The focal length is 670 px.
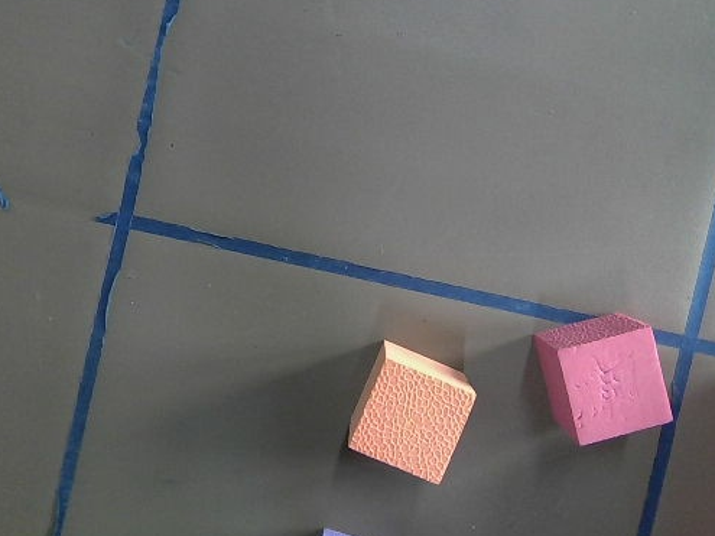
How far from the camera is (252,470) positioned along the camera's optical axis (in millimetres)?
472

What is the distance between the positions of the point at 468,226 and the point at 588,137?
103mm

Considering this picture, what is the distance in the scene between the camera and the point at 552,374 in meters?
0.433

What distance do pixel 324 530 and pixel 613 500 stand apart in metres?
0.203

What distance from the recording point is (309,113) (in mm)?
456

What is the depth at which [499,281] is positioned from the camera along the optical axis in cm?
46.0

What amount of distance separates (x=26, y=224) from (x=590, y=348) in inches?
14.96

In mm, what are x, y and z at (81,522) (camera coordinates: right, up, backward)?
(-190, -176, -477)

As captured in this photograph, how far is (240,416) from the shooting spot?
0.470 metres

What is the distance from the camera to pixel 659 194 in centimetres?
45.4

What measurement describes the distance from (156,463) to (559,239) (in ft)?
1.046

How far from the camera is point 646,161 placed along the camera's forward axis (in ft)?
1.484

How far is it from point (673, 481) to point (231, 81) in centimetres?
41.5

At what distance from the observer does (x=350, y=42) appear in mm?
452

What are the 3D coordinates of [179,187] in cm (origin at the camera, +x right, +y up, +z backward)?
(-12.1, 5.6, -46.1)

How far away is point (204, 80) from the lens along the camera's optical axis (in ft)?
1.495

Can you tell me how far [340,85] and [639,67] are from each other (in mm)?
207

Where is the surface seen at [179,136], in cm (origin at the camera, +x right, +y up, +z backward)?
(-12.1, 9.0, -45.8)
